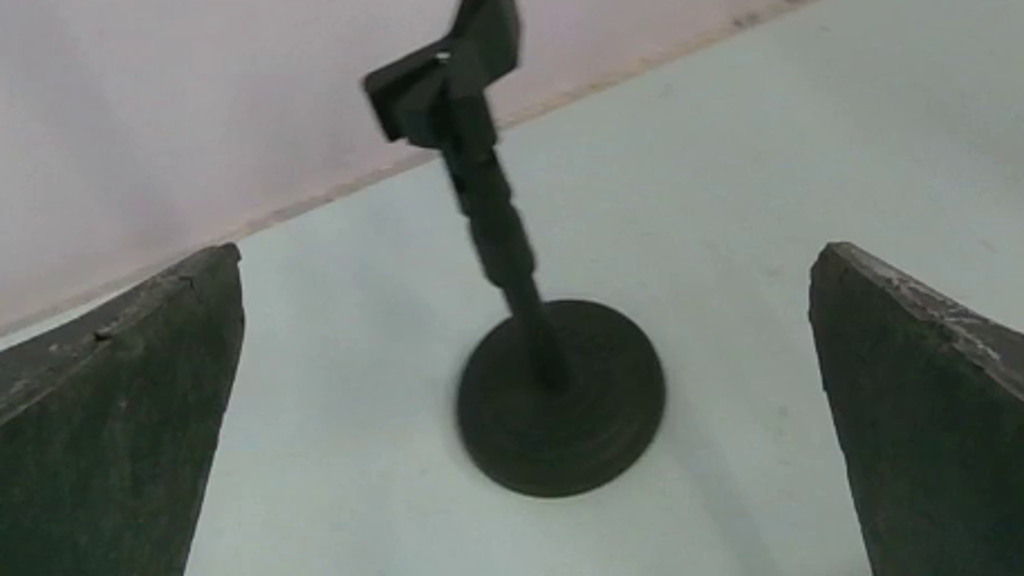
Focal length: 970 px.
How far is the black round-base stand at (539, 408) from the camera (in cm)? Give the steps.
Physical span ≈ 10.6 cm
Opposite edges: (465, 439), (657, 360)
Span in pixels = √((657 - 465)² + (439 - 360)²) = 208 px
Depth = focal length × physical span / span in pixels = 970 × 10.6 / 208 = 49.4 cm
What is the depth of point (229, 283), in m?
0.14
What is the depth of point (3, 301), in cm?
64.7
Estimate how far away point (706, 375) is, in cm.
49.4
